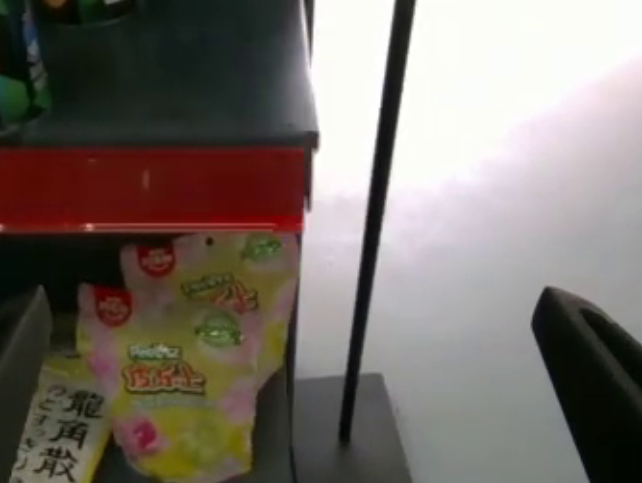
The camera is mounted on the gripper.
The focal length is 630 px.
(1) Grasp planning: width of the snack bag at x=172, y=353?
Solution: 147 millimetres.
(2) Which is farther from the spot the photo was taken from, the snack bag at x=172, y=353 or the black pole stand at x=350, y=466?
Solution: The black pole stand.
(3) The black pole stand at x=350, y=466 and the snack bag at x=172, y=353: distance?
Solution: 739 millimetres.
